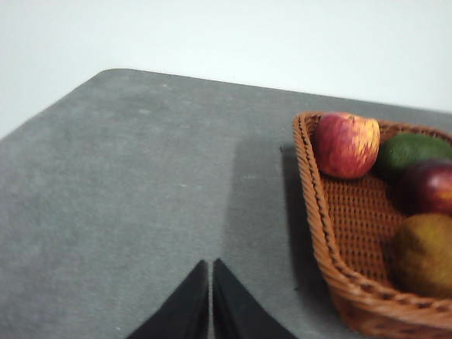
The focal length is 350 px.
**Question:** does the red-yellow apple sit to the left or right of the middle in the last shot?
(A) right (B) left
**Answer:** (A) right

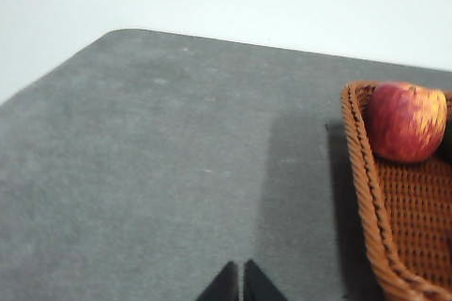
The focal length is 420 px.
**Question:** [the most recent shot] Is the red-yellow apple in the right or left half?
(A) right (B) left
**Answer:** (A) right

